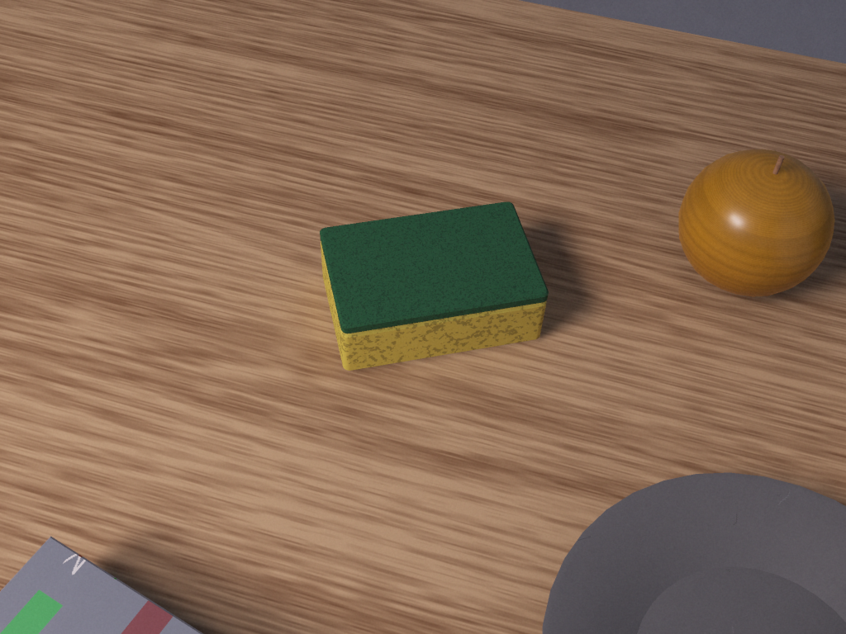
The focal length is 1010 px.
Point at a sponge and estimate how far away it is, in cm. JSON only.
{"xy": [431, 285], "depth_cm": 47.5}
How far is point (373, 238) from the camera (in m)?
0.493
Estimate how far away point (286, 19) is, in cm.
66.3
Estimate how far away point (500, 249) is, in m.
0.491
